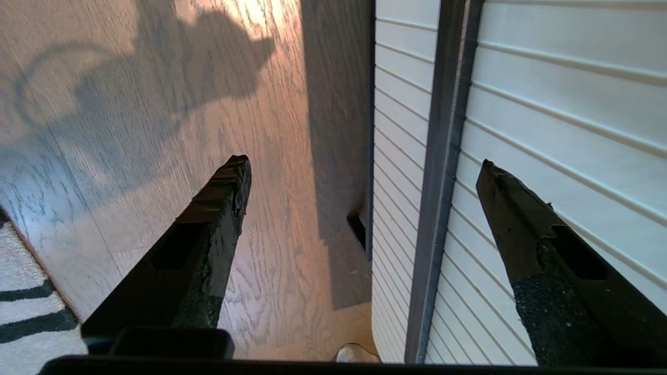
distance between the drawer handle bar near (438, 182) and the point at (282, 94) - 0.274 m
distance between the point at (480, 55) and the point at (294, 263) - 0.473 m
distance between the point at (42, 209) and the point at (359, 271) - 0.488 m
